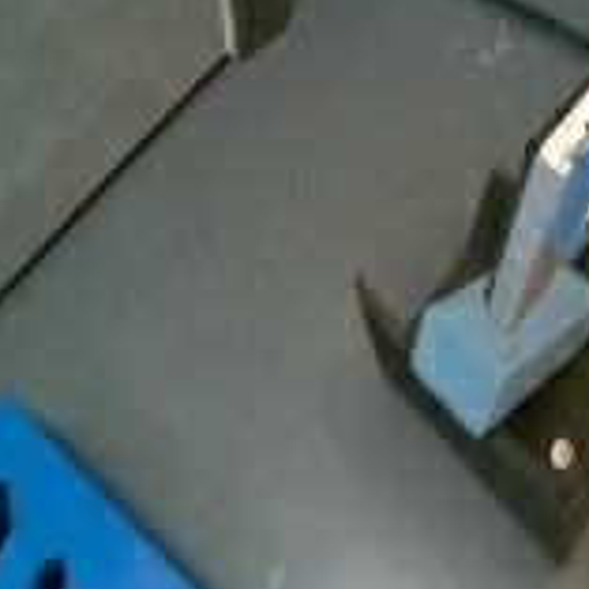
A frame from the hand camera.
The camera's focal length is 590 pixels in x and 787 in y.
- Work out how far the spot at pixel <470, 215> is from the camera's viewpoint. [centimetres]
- about 36.3 cm
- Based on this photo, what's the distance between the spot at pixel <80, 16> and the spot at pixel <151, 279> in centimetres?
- about 16.7 cm
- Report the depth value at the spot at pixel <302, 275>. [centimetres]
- about 38.3 cm
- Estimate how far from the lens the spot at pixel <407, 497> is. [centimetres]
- about 30.7 cm
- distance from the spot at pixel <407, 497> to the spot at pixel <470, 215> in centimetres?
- about 13.9 cm
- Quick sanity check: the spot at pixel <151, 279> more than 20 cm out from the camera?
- yes
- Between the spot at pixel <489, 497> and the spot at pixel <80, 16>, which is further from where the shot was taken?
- the spot at pixel <80, 16>
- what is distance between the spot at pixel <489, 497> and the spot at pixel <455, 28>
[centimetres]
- about 26.7 cm
